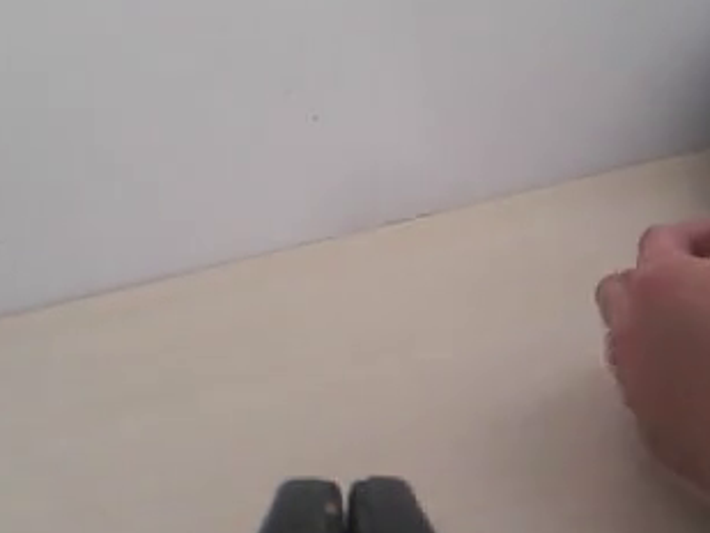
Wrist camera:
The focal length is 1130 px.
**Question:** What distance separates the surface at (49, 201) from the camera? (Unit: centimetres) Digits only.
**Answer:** 63.8

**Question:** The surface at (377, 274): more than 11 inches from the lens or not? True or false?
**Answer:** True

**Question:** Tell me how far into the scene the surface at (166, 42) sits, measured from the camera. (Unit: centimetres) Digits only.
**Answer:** 61.3

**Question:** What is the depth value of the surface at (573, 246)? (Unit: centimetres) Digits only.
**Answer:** 61.8

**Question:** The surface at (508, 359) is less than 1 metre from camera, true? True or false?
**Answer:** True

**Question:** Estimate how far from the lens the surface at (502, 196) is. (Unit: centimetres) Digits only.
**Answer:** 69.5

